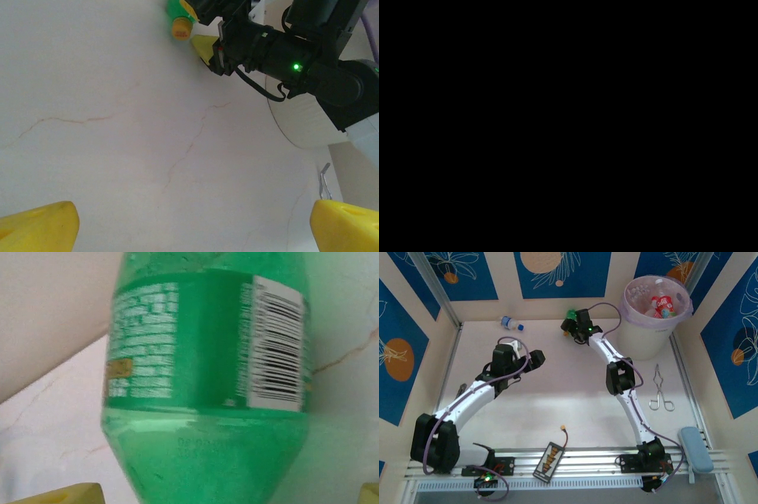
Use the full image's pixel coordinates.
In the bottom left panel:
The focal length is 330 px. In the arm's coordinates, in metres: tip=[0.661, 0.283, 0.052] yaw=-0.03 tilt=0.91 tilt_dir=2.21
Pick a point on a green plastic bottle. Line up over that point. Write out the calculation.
Green plastic bottle: at (212, 352)
Where the gripper would land: (231, 500)
Offset right in the picture ≈ 0.013 m (measured parallel to the ground, though from here the point appears left of the landing spot)
Offset up in the picture ≈ 0.036 m
Picture right, in the arm's axes = (cos(yaw), sin(yaw)) = (cos(-0.03), sin(-0.03)) = (1.000, -0.030)
Picture up, in the arm's axes = (-sin(yaw), cos(yaw)) = (0.030, 1.000)
Move = offset right × picture right + offset up × picture up = 0.013 × (1.000, -0.030) + 0.036 × (0.030, 1.000) = (0.014, 0.036) m
Target = tip + move = (0.661, 0.283) + (0.014, 0.036) = (0.675, 0.319) m
Distance to move = √(0.014² + 0.036²) = 0.039 m
Lined up already (within 0.02 m)? 0.039 ≥ 0.02, so no
